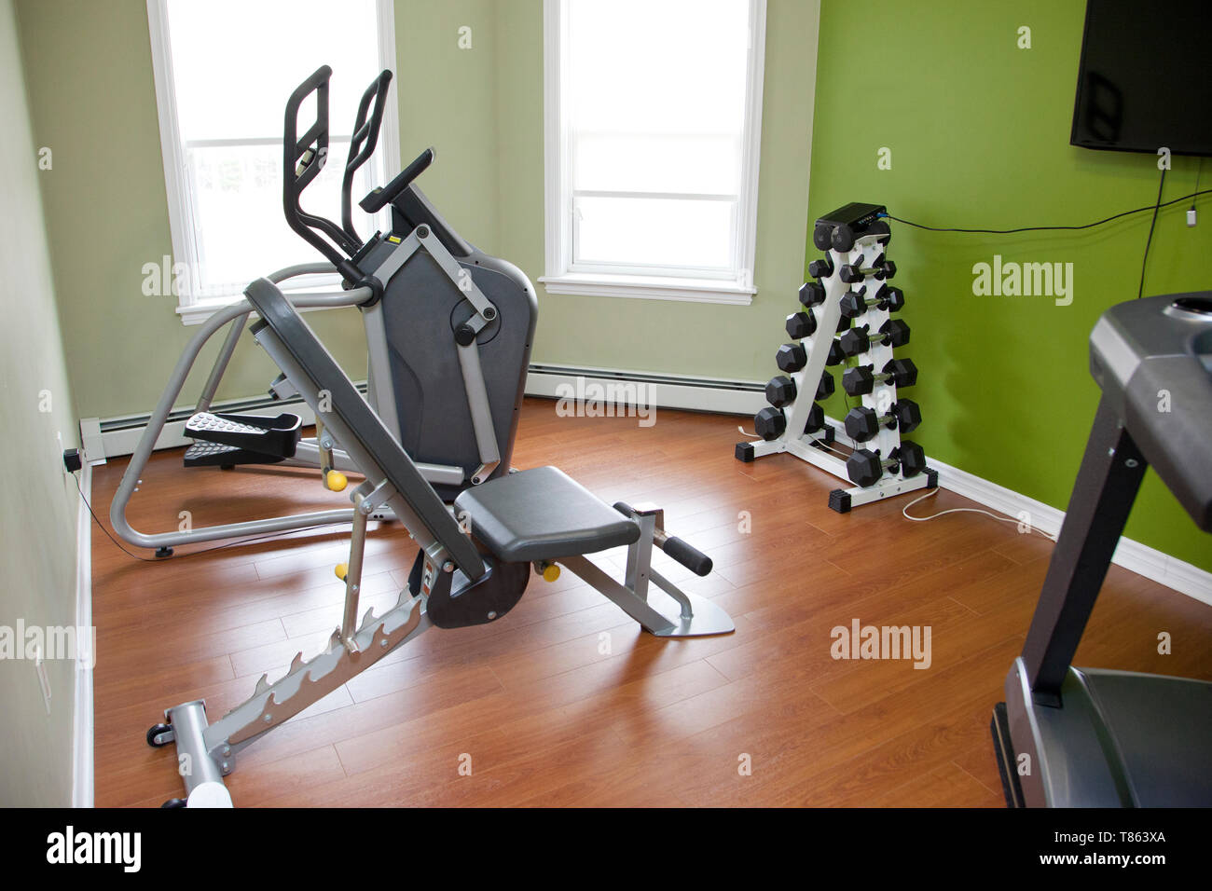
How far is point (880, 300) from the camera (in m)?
3.305
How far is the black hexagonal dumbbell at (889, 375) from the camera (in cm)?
331.8
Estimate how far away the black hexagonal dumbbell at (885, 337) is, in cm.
331.6
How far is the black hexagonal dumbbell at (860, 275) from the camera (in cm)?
329.9
